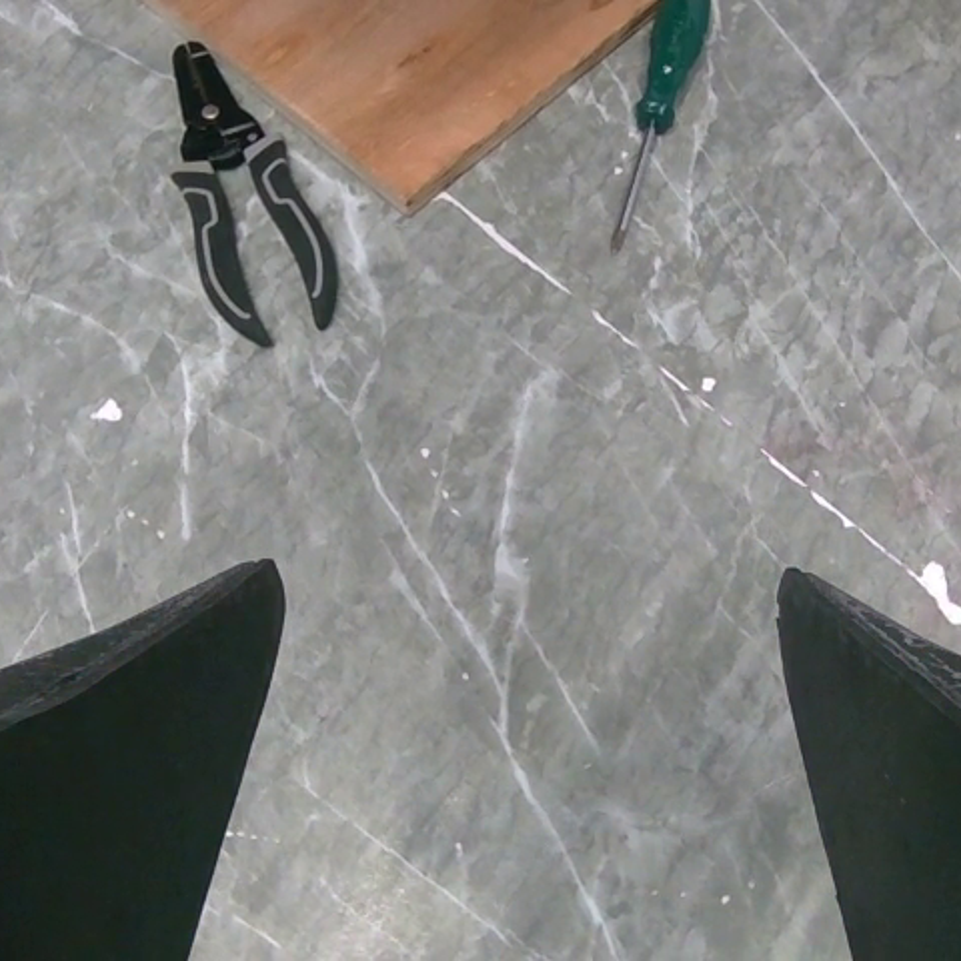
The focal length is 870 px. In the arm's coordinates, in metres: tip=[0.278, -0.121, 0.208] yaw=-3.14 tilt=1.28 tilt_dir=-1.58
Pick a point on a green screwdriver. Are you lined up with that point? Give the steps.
Green screwdriver: pixel (661, 81)
Where the gripper would land if lowered straight down: (530, 727)
Offset right in the picture: about 0.056 m
Offset up in the picture: about 0.305 m
Picture right, in the arm's axes = (cos(yaw), sin(yaw)) = (cos(-3.14), sin(-3.14)) = (-1.000, -0.002)
Picture up, in the arm's axes = (-sin(yaw), cos(yaw)) = (0.002, -1.000)
Move = offset right * picture right + offset up * picture up = 0.056 * (-1.000, -0.002) + 0.305 * (0.002, -1.000) = (-0.055, -0.305) m
New position = tip + move = (0.278, -0.121) + (-0.055, -0.305) = (0.223, -0.426) m
Length of the move = sqrt((-0.055)^2 + (-0.305)^2) = 0.310 m
Lined up (within 0.02 m)? 0.310 >= 0.02, so no
